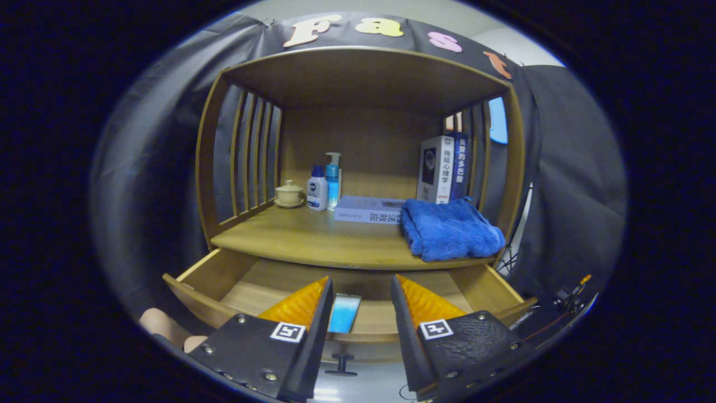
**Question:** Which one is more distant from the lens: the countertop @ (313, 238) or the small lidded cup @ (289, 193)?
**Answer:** The small lidded cup

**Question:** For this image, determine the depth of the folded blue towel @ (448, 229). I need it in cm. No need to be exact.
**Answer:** Approx. 26 cm

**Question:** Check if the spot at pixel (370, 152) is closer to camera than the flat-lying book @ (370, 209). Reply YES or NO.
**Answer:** NO

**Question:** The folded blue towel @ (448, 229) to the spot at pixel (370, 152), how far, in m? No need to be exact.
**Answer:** Approx. 0.41 m

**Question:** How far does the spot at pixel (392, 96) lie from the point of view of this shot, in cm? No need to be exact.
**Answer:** Approx. 42 cm

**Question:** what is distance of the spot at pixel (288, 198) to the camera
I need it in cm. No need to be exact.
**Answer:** Approx. 50 cm

